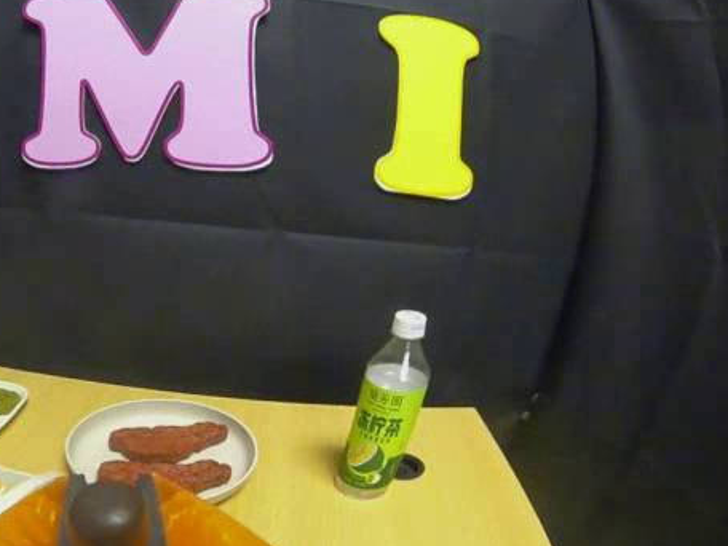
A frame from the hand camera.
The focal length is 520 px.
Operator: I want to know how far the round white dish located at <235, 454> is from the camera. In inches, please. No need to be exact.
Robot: Around 19 in.
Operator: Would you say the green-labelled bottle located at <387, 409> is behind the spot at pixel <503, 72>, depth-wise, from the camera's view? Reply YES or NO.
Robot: NO.
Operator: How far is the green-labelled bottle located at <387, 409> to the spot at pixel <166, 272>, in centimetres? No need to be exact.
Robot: Around 39 cm.
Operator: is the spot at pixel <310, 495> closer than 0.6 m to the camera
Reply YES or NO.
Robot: YES.
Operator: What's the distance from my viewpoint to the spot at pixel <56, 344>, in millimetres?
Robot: Around 649 mm.
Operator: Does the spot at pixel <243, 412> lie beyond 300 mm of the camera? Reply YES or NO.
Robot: YES.
